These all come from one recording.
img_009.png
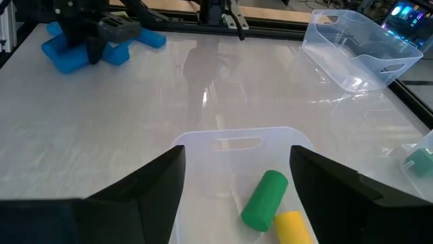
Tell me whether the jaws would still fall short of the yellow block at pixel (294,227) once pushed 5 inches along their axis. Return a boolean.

False

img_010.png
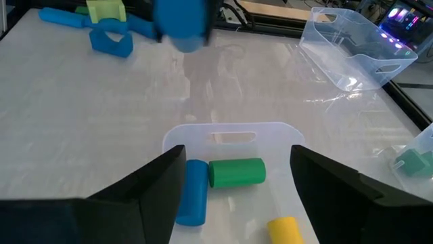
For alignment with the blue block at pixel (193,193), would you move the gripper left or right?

Left.

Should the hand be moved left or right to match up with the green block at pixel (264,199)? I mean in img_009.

Right.

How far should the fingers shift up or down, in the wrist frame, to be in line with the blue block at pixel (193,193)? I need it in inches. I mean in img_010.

Down by 3 inches.

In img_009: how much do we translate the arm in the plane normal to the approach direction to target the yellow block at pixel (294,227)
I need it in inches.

Right by 3 inches, down by 5 inches.

